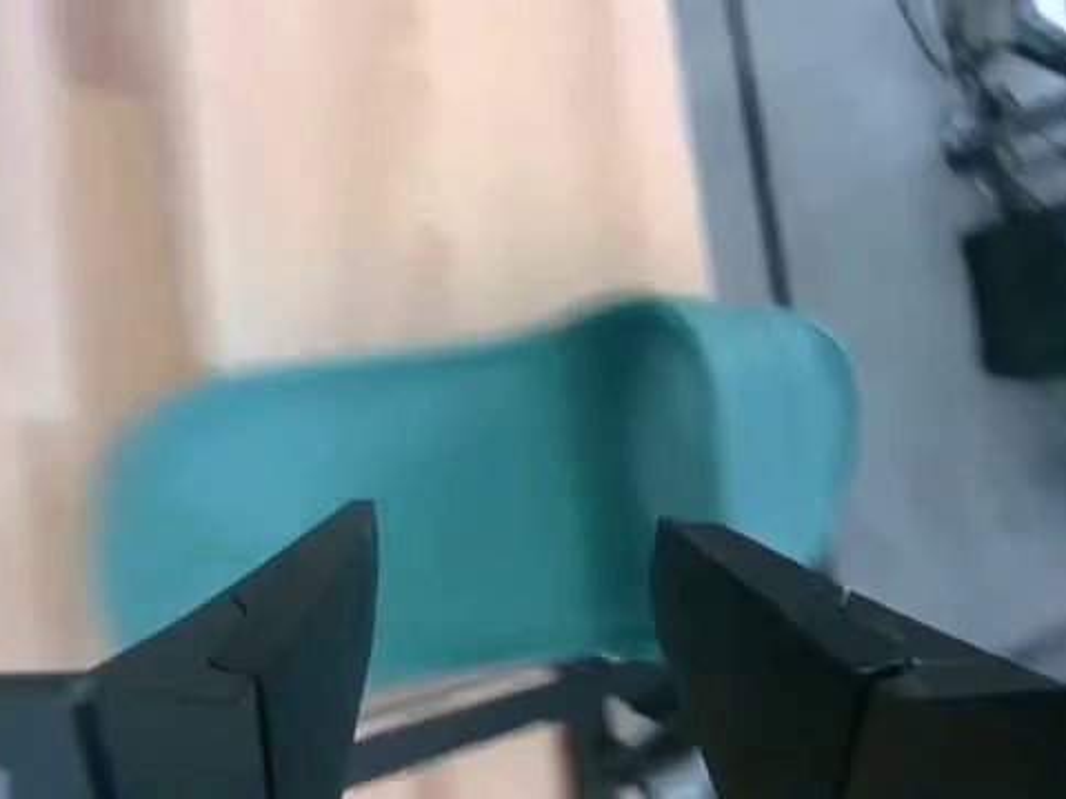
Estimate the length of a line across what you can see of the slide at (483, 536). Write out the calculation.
True span ≈ 8.6 cm
Opposite edges: (452, 346), (505, 661)
Span in pixels = √((505 − 452)² + (661 − 346)²) = 319 px
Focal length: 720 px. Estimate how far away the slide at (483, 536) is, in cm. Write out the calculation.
Distance from the camera = focal length × true span / span in pixels = 720 × 8.6 / 319 = 19.4 cm
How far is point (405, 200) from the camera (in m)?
0.23
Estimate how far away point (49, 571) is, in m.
0.30
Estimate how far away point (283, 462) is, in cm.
17.1
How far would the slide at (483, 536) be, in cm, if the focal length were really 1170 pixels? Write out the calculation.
Distance from the camera = focal length × true span / span in pixels = 1170 × 8.6 / 319 = 31.5 cm
